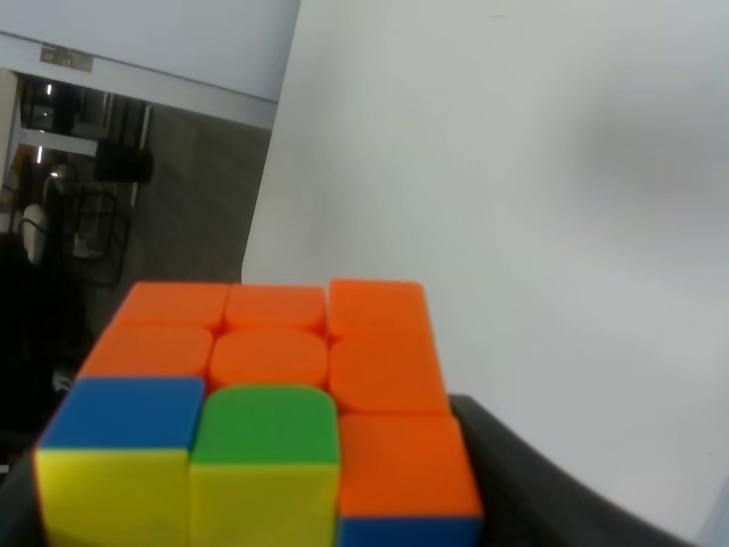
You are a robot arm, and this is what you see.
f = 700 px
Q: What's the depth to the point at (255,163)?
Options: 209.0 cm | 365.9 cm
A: 209.0 cm
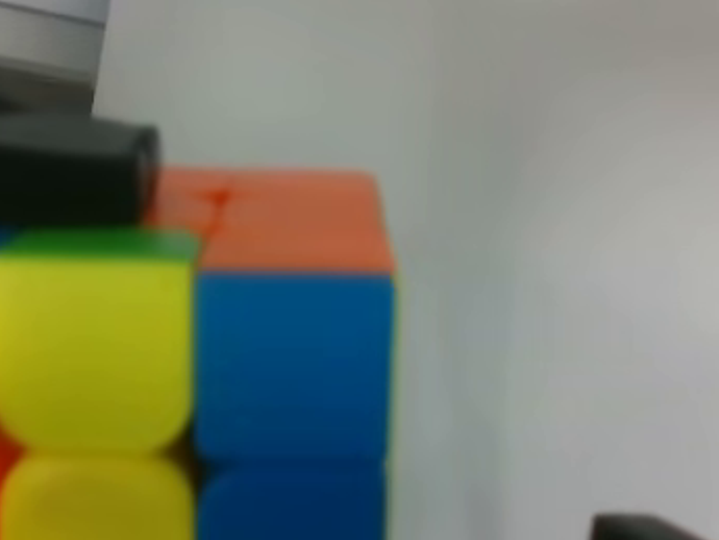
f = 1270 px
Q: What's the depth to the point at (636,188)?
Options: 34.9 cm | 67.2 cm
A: 34.9 cm
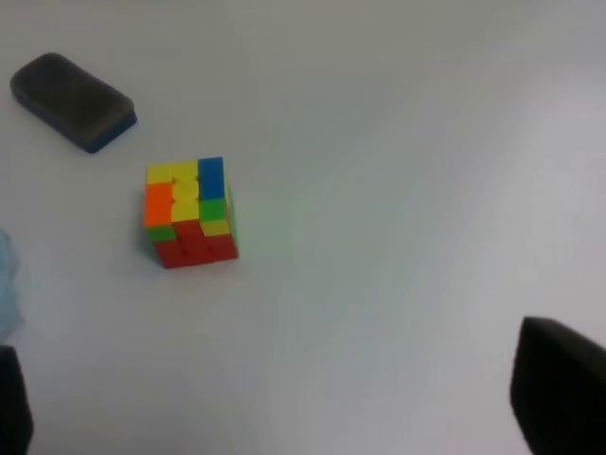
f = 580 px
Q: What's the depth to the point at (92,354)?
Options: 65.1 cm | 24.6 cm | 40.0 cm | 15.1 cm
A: 40.0 cm
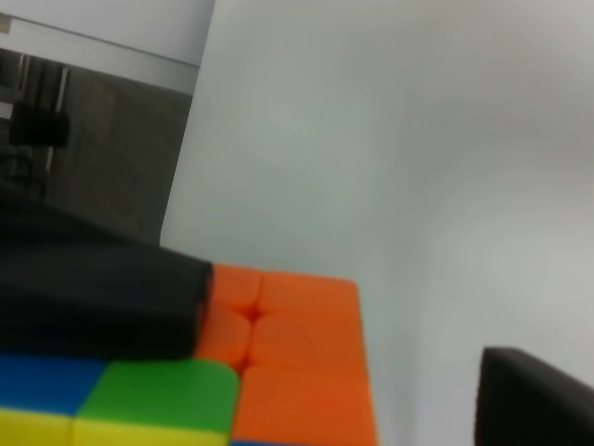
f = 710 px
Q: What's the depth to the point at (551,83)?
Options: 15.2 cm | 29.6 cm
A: 29.6 cm
